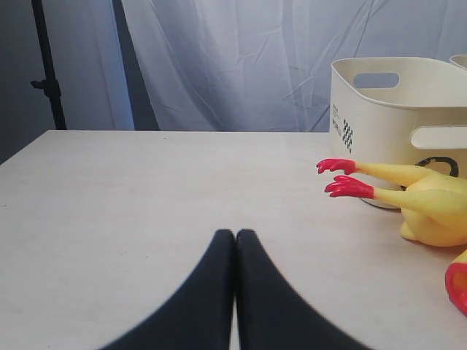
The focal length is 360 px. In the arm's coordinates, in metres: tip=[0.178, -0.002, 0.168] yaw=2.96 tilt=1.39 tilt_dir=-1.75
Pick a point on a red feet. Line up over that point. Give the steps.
Red feet: pixel (331, 164)
Spot straight below the gripper: below the picture
Gap right in the picture ≈ 0.106 m
Gap up in the picture ≈ 0.246 m
Picture right, in the arm's axes = (cos(yaw), sin(yaw)) = (cos(2.96), sin(2.96)) = (-0.984, 0.181)
Picture up, in the arm's axes = (-sin(yaw), cos(yaw)) = (-0.181, -0.984)
Move = gap right × picture right + gap up × picture up = 0.106 × (-0.984, 0.181) + 0.246 × (-0.181, -0.984) = (-0.149, -0.223) m
Target = tip + move = (0.178, -0.002) + (-0.149, -0.223) = (0.029, -0.225) m
Distance to move = √((-0.149)² + (-0.223)²) = 0.268 m
Lined up to begin with (within 0.02 m)? 0.268 ≥ 0.02, so no
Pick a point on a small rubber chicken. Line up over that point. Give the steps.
Small rubber chicken: pixel (432, 203)
Spot straight below the gripper: below the picture
Gap right in the picture ≈ 0.192 m
Gap up in the picture ≈ 0.193 m
Picture right, in the arm's axes = (cos(yaw), sin(yaw)) = (cos(2.96), sin(2.96)) = (-0.984, 0.181)
Picture up, in the arm's axes = (-sin(yaw), cos(yaw)) = (-0.181, -0.984)
Move = gap right × picture right + gap up × picture up = 0.192 × (-0.984, 0.181) + 0.193 × (-0.181, -0.984) = (-0.224, -0.155) m
Target = tip + move = (0.178, -0.002) + (-0.224, -0.155) = (-0.046, -0.157) m
Distance to move = √((-0.224)² + (-0.155)²) = 0.272 m
Lined up to begin with (within 0.02 m)? 0.272 ≥ 0.02, so no
